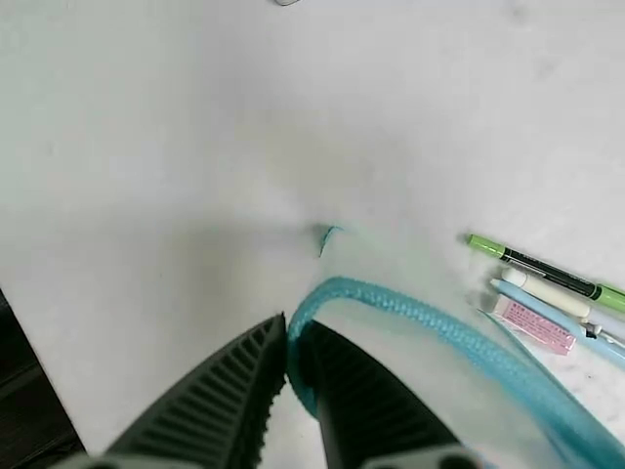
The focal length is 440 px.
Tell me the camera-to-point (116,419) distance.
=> Approx. 28.8 cm
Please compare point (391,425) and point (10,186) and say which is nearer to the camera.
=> Point (391,425)
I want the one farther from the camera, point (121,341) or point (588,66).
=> Point (588,66)
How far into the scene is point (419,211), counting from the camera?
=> Approx. 31.6 cm
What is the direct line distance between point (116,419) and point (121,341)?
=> Approx. 5.0 cm
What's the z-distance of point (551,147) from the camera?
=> Approx. 33.9 cm
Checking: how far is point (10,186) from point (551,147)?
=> Approx. 39.5 cm
